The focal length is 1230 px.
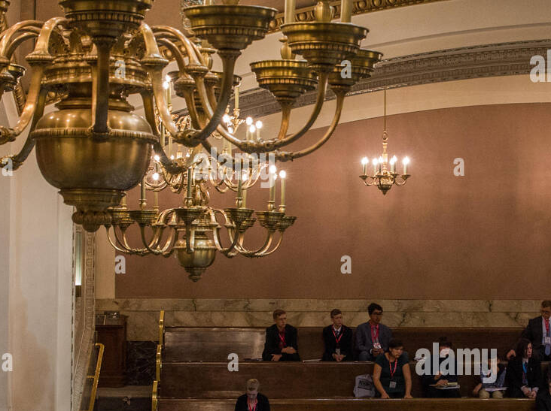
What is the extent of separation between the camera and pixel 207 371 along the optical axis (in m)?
11.3

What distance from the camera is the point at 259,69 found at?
123 inches

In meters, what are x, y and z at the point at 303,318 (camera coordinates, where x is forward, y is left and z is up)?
(14.20, -0.32, -1.30)

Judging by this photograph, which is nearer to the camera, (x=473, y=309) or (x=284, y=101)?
(x=284, y=101)

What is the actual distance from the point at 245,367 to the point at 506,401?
2.39 metres

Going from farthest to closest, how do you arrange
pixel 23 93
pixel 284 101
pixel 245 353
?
pixel 245 353, pixel 23 93, pixel 284 101

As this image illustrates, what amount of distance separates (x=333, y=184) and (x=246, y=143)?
1141 cm

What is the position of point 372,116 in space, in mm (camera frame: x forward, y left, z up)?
(14317, -1127, 1028)

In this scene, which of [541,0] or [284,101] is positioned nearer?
[284,101]

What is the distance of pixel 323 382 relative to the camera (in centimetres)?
1128

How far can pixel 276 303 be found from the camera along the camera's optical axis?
1424 cm

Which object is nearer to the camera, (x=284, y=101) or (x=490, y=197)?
(x=284, y=101)

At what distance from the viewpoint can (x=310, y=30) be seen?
9.21 ft

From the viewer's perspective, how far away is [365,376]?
11.2 meters

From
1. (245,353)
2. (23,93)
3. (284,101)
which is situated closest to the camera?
(284,101)

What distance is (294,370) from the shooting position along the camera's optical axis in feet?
37.1

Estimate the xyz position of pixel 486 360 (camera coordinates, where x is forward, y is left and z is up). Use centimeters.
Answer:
(1266, -215, -158)

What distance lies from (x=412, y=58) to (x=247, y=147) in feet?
21.0

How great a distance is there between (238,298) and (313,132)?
2102mm

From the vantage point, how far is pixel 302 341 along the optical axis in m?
13.4

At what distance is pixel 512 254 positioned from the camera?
14461mm

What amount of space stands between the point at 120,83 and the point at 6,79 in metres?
0.42

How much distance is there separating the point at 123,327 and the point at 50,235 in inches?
207
